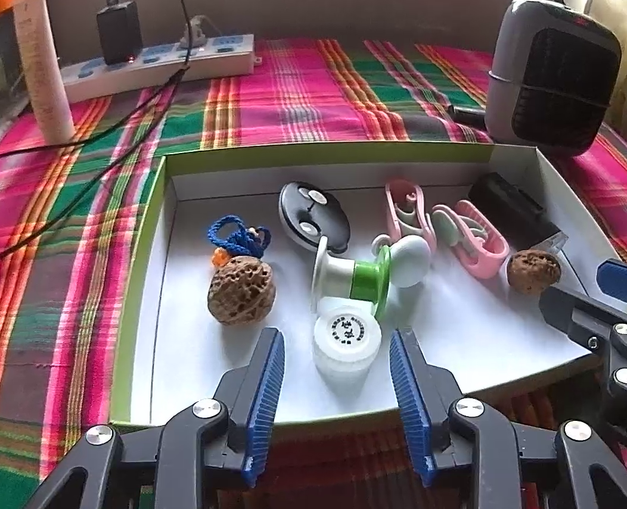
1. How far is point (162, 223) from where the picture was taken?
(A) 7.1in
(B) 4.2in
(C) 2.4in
A
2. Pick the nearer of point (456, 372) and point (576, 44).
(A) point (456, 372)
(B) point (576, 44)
A
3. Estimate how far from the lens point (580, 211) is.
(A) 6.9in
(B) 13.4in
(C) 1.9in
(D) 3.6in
A
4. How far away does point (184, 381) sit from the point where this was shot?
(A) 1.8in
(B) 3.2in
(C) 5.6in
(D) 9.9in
C
